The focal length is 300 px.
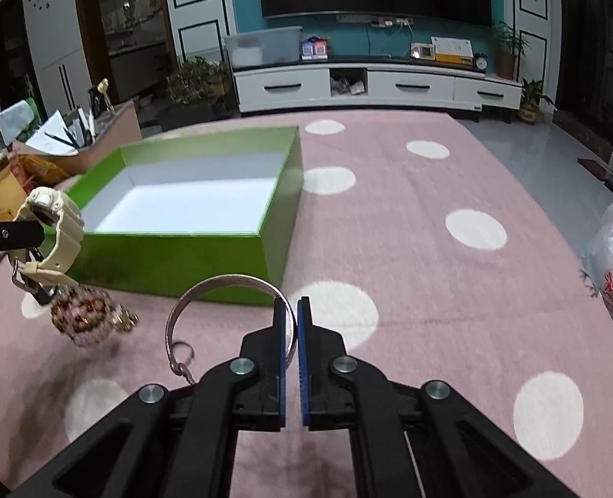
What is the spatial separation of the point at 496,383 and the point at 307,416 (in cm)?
17.0

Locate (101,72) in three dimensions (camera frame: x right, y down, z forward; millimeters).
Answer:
(-1837, -1560, 1861)

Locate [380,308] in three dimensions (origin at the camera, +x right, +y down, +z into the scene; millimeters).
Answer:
(57, 46, 224)

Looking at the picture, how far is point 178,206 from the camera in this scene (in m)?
0.353

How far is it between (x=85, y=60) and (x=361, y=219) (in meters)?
2.865

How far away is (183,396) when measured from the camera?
0.237ft

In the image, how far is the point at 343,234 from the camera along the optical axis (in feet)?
0.955

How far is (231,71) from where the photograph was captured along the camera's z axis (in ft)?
5.566

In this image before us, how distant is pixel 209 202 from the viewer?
1.151ft

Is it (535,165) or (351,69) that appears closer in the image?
(535,165)

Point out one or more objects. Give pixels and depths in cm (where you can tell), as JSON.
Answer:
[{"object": "thin silver bangle", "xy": [219, 281]}, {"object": "white TV cabinet", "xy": [375, 86], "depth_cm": 164.3}, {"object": "cream watch", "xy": [57, 226]}, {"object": "small ring", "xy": [183, 348]}]

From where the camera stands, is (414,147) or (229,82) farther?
(229,82)

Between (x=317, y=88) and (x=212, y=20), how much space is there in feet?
3.129

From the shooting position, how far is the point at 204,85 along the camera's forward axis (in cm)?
175.3

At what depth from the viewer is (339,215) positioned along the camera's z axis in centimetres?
31.6

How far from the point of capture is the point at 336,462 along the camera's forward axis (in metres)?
0.142

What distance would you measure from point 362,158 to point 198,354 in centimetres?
33.4

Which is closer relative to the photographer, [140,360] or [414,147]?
[140,360]
